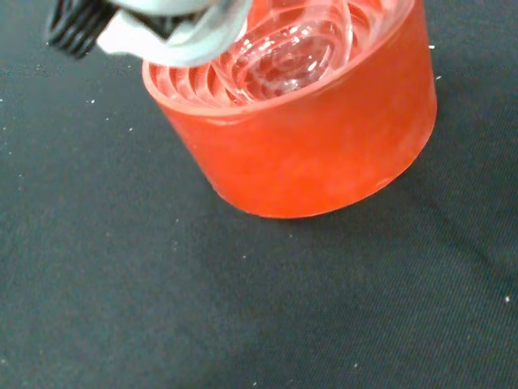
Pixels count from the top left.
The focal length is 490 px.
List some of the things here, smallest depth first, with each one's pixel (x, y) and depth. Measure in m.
- clear plastic cup: [329, 143], 0.142 m
- clear plastic cup: [286, 46], 0.168 m

